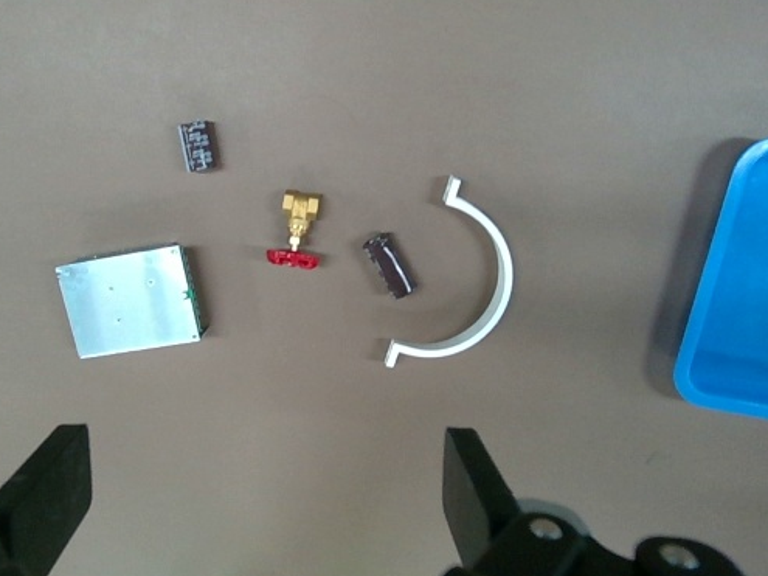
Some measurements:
[request] Check whether the brass valve sits less than 70 cm away from the jaw tips.
[A] Yes
[B] No
[reply] [A] Yes
[request] Report the distance the small black chip lies ahead of the fingertips along the gripper's heading.
[A] 85 cm
[B] 21 cm
[C] 169 cm
[D] 42 cm
[reply] [D] 42 cm
[request] tcp to the dark capacitor along the approach axis, how far
[A] 27 cm
[B] 42 cm
[C] 17 cm
[D] 66 cm
[reply] [B] 42 cm
